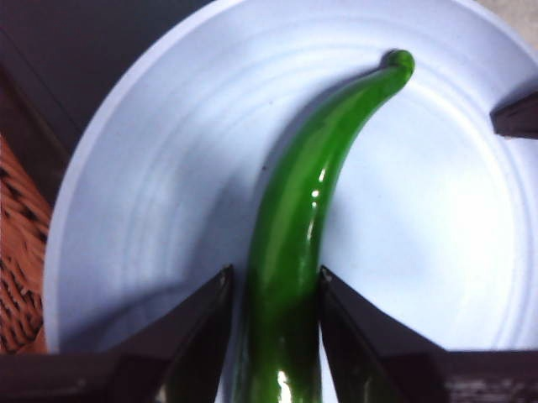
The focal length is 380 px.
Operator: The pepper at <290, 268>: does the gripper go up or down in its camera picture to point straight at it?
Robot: up
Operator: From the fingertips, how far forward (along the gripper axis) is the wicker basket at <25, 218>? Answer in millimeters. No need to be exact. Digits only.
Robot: 34
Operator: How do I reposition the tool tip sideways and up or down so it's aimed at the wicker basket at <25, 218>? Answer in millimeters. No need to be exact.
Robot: left: 105 / up: 8
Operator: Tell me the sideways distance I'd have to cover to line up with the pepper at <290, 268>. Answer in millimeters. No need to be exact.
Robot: right: 5
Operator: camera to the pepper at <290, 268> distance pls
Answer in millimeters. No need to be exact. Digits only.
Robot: 119
